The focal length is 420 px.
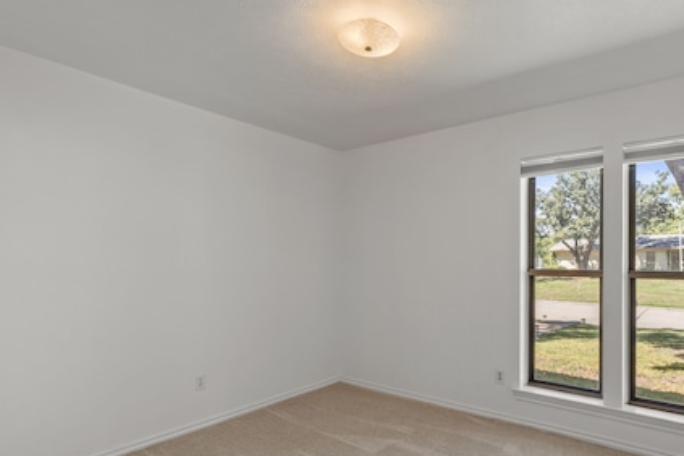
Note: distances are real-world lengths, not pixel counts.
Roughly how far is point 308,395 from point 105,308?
2.00 m

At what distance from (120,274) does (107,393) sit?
32.3 inches

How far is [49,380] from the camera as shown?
282 cm

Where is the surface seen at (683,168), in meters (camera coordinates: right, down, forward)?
(2.37, -0.41, 2.70)

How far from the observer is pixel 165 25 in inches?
95.9

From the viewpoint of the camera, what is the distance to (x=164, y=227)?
11.2 feet

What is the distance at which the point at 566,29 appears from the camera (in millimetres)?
2186

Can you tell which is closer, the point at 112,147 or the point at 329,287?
the point at 112,147

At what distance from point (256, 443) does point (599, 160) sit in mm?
3279

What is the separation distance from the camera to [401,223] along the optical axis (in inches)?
167

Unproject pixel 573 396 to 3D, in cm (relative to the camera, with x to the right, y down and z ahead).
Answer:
(179, 130, 298)

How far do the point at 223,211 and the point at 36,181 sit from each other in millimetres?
1259

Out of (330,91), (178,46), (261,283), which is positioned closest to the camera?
(178,46)

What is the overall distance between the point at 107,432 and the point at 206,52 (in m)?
2.57

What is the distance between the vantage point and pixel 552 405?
120 inches

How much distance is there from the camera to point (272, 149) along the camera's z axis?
4.20 metres

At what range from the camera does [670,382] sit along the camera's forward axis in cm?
264

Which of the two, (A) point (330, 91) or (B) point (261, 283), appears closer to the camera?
(A) point (330, 91)

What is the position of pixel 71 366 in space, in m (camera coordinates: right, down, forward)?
(-1.71, 0.91, 2.92)

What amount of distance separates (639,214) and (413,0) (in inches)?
87.4

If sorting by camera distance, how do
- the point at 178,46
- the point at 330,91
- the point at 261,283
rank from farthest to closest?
the point at 261,283
the point at 330,91
the point at 178,46

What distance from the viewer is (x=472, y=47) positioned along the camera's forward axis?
2.43 meters

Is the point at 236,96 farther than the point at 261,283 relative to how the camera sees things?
No
